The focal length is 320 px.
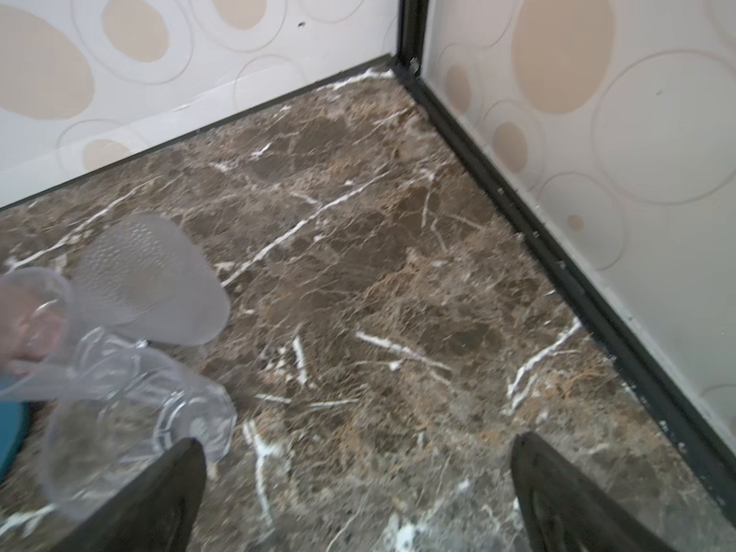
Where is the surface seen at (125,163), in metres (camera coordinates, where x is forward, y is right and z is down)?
(0.389, -0.302, -0.131)

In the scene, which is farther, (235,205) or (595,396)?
(235,205)

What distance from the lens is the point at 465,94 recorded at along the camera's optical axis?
0.415 meters

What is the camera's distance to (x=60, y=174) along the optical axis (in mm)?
391

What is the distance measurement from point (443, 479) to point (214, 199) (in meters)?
0.335

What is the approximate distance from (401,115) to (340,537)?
15.44 inches

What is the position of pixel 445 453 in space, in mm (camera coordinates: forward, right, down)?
(248, 58, 126)

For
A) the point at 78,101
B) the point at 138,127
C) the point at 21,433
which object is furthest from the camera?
the point at 138,127

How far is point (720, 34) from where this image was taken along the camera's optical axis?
0.638 feet

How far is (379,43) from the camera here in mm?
446

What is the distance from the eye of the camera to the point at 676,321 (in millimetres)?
289

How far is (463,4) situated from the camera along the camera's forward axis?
0.359 m

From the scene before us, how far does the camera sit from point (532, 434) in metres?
0.094

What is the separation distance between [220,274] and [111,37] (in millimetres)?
255

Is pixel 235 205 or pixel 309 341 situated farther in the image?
pixel 235 205

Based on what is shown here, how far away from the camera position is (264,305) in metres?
0.300

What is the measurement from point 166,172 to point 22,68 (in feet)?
0.481

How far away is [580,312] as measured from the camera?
294 mm

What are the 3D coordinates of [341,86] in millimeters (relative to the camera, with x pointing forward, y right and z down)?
(413, -35, -231)

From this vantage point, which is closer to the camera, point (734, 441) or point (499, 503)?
point (499, 503)

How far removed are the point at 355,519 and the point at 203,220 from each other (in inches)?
11.68

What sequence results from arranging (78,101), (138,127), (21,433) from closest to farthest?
(21,433)
(78,101)
(138,127)

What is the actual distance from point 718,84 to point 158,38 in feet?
1.580
